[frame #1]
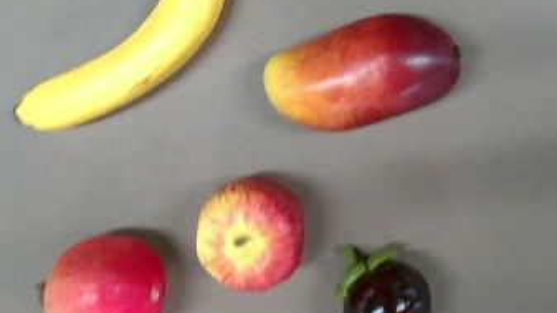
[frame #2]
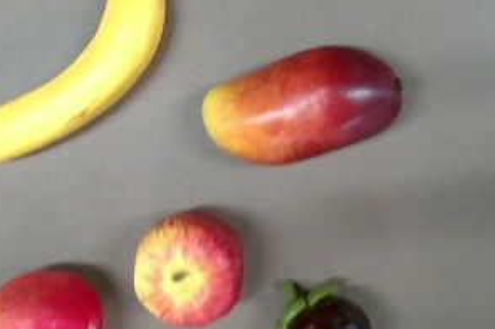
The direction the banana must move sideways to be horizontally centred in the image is right.
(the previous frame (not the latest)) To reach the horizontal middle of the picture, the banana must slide right.
